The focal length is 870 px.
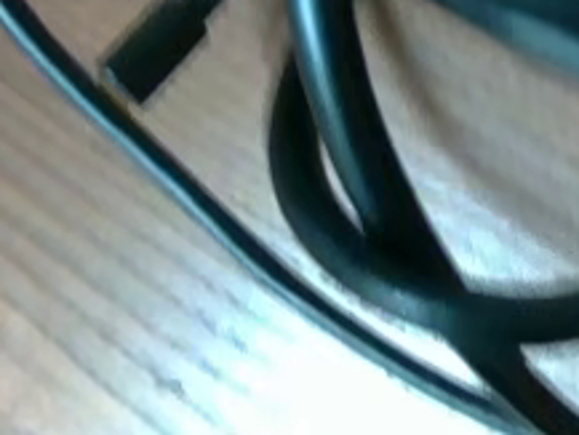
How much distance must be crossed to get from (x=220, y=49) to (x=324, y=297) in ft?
0.177

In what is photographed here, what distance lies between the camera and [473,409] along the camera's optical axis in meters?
0.167

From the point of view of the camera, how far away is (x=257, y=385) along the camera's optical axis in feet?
0.617

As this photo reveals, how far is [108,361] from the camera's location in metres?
0.204

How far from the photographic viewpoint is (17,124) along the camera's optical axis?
209mm

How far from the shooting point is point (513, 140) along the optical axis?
15.9 centimetres

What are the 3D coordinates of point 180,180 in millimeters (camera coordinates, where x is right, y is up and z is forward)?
(-21, 7, 192)

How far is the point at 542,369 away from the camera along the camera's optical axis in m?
0.158

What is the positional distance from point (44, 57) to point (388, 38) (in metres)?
0.076

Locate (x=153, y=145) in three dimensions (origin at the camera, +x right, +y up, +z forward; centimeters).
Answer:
(-2.6, 1.5, 19.4)

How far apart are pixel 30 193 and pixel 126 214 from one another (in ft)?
0.079

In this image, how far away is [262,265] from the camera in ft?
0.606

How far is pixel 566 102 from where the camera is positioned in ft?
0.505

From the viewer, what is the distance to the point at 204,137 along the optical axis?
18.8 centimetres

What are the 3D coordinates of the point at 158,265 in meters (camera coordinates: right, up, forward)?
(-0.026, -0.011, 0.196)

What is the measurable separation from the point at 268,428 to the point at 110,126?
7.1 centimetres

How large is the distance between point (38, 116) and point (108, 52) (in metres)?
0.023
